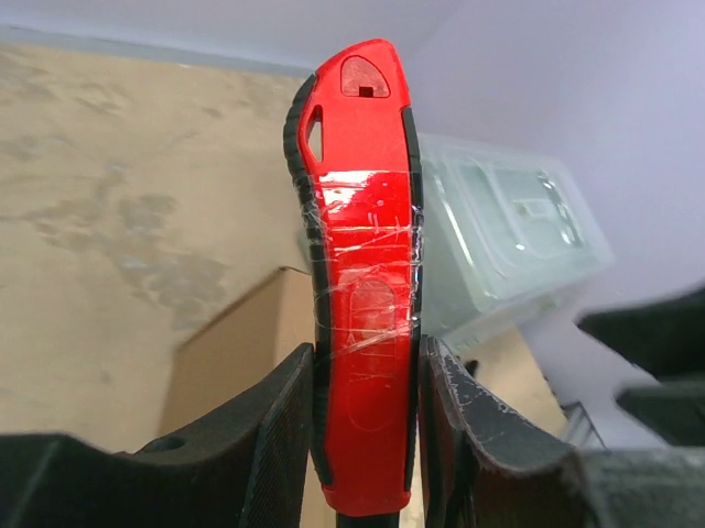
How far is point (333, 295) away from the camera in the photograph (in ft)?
0.443

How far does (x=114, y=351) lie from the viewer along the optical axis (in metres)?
0.408

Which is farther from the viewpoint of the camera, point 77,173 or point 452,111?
point 452,111

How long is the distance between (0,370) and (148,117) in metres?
0.296

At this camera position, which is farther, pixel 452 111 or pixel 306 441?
pixel 452 111

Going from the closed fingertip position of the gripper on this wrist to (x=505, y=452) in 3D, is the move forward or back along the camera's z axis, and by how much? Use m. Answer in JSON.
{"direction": "back", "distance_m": 0.083}

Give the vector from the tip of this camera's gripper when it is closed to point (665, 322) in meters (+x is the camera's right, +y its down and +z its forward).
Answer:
(0.205, 0.014, 0.150)

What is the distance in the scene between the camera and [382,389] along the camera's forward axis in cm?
13.6

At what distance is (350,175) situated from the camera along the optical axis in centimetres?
13.5

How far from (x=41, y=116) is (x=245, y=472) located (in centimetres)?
50.3

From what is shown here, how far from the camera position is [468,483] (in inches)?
2.64

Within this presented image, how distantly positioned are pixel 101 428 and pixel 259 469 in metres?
0.363

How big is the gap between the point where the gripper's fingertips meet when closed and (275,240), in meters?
0.436

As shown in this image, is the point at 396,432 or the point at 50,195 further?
the point at 50,195

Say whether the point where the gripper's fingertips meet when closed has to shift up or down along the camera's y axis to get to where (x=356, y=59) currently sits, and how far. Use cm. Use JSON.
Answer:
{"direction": "up", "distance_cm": 8.5}

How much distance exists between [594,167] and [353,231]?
732mm

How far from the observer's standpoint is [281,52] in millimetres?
732

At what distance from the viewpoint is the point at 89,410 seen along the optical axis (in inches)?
14.91

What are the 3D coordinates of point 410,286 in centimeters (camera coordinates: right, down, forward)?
(1.7, 0.7, 13.7)

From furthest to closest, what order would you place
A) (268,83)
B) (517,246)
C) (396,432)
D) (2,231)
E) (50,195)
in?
1. (268,83)
2. (517,246)
3. (50,195)
4. (2,231)
5. (396,432)

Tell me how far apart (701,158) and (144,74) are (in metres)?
0.747

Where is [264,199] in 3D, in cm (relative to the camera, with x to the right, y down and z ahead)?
(-10.4, -7.8, 58.9)

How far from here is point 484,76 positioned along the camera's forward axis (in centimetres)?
82.5

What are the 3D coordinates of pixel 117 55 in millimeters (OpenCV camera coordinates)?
(-258, -230, 548)

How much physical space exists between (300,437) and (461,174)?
0.399m

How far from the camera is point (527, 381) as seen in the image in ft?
2.545

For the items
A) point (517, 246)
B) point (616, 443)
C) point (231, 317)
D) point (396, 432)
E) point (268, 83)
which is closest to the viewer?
point (396, 432)
